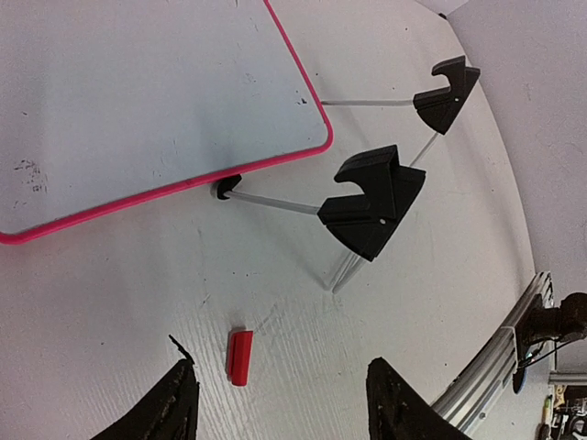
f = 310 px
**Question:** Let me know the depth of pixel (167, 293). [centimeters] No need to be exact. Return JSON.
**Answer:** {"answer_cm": 20}

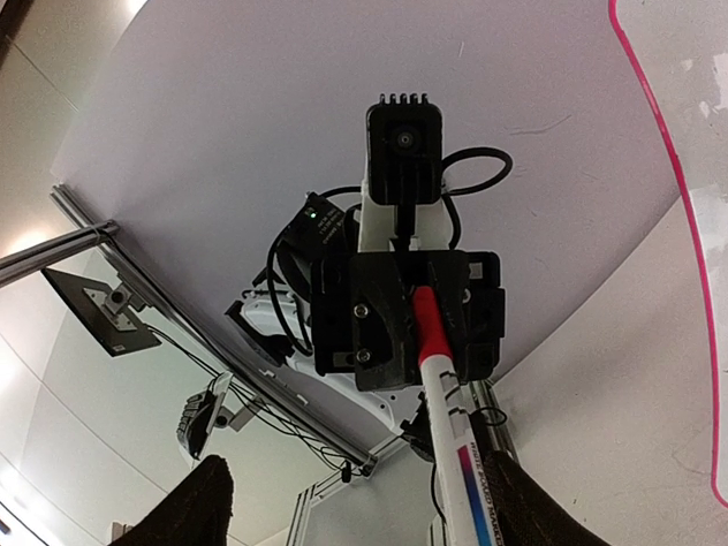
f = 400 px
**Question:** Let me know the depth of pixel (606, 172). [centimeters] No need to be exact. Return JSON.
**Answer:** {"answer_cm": 60}

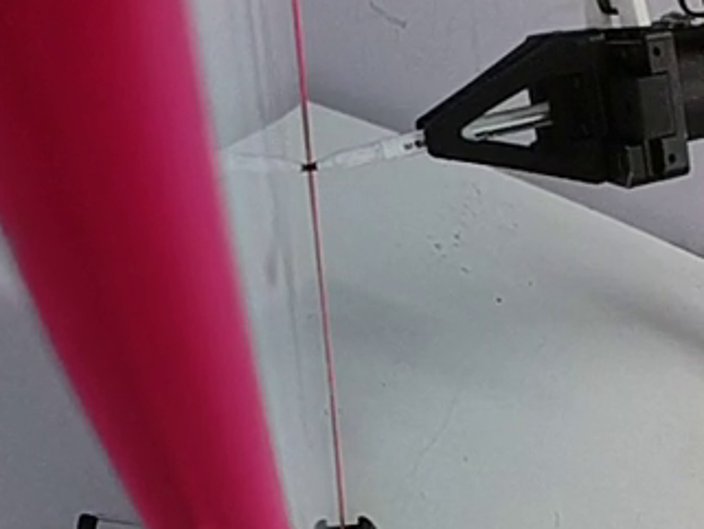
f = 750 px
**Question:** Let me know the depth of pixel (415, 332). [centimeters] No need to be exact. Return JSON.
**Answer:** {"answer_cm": 54}

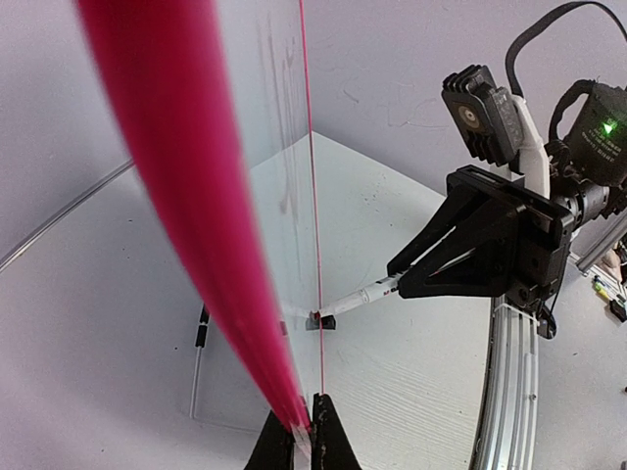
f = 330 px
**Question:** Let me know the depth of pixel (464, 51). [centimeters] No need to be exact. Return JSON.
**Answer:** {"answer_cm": 53}

